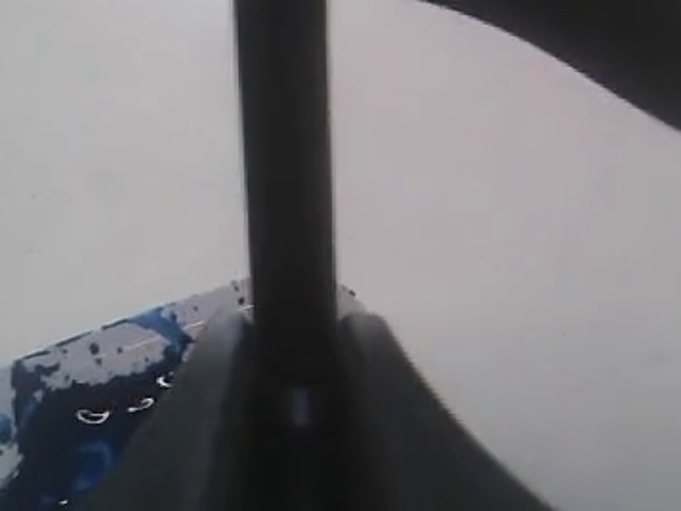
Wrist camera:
I wonder if pixel <206, 134> is further away from the camera than the point seen at <283, 140>. -> Yes
Can you see whether pixel <182, 460> or pixel <69, 346> is farther from the camera? -> Pixel <69, 346>
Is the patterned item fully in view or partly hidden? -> It is partly hidden behind the dark gripper parts and cut off by the edge of the picture.
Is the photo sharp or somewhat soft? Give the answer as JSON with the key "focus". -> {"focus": "somewhat soft"}
Which is farther away in this picture, pixel <311, 163> or pixel <220, 122>? -> Pixel <220, 122>
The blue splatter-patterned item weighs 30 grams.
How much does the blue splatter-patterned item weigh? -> It weighs 30 grams.
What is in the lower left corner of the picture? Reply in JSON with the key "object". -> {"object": "a flat item with a blue, dark and whitish splattered pattern"}
